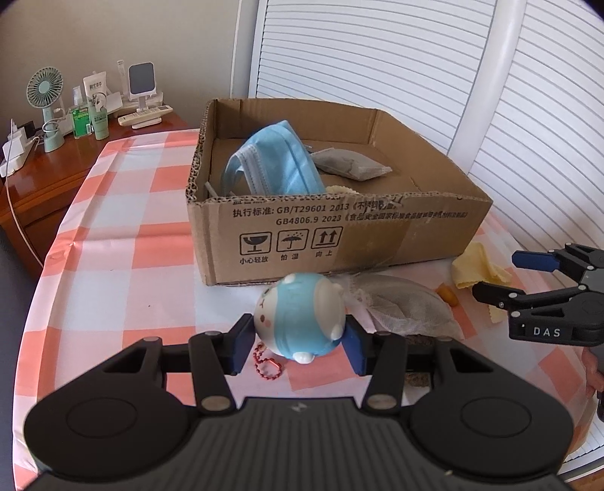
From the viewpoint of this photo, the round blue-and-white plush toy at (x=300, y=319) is 0.122 m away.
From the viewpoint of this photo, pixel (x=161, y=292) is 0.194 m away.
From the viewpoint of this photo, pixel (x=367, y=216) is 0.185 m away.
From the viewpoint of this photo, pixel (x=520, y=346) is 0.190 m away.
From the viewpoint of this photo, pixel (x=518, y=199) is 0.358 m away.
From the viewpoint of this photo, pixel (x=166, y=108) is 0.560 m away.
